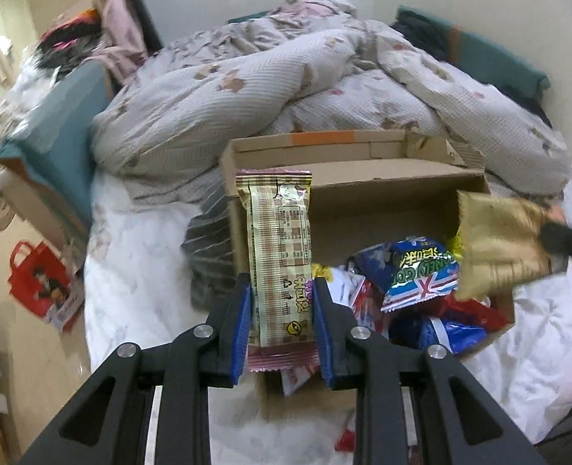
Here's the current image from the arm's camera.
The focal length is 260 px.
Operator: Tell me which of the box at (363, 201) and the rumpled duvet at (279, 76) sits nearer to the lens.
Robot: The box
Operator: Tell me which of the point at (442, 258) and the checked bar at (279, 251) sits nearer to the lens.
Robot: The checked bar at (279, 251)
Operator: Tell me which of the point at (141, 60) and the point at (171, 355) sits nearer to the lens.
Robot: The point at (171, 355)
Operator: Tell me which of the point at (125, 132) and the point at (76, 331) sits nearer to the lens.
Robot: The point at (125, 132)
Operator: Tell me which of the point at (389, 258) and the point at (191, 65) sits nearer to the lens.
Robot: The point at (389, 258)
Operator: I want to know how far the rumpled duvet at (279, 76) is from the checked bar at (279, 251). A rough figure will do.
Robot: 14 inches
